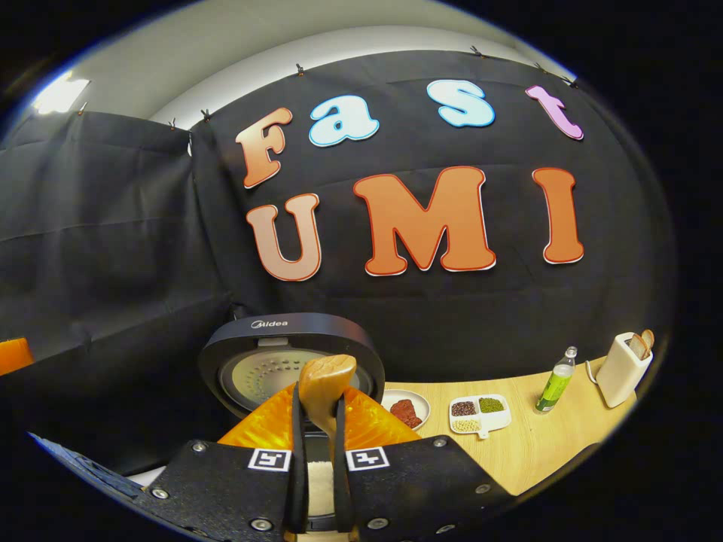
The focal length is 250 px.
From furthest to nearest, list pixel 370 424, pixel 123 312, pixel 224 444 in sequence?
pixel 123 312
pixel 370 424
pixel 224 444

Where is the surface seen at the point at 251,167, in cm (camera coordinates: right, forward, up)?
(-40.0, 76.6, 45.7)

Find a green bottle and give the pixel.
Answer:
(554, 385)

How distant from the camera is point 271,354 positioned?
23.1 centimetres

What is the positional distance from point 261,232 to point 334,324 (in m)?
0.72

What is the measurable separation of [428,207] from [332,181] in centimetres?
29.9

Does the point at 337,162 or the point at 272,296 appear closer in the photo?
the point at 337,162

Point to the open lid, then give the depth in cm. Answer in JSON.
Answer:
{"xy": [284, 338], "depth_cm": 20.6}

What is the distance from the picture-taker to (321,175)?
694 millimetres

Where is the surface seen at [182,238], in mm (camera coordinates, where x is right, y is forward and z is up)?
(-700, 752, 157)

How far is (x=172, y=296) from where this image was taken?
2.155ft

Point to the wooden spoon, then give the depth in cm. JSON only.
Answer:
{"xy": [326, 377], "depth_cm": 10.9}

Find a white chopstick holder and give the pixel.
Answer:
(618, 368)

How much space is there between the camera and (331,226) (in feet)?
2.34

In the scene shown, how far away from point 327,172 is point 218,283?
2.236ft

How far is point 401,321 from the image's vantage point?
701mm

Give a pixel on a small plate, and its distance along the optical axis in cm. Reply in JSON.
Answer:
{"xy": [422, 403], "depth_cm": 54.6}

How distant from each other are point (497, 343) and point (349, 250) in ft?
1.86

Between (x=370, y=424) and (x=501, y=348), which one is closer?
(x=370, y=424)

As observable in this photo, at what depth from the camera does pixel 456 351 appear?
66.4 cm

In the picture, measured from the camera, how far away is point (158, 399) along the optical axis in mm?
469

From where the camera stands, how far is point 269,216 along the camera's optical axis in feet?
2.57
